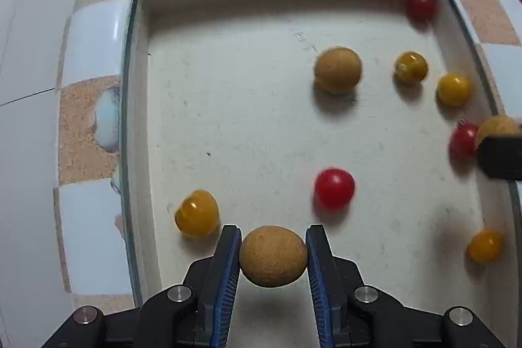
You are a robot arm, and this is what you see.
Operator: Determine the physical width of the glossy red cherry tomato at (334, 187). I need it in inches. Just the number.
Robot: 0.8
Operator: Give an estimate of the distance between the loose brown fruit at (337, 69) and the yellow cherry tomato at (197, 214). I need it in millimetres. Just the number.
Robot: 100
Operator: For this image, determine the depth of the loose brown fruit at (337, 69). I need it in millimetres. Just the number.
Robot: 157
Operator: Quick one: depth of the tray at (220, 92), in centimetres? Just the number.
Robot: 17.5
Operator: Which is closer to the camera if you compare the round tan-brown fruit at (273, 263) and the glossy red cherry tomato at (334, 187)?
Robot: round tan-brown fruit
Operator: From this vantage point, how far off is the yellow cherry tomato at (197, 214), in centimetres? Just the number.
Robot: 14.0
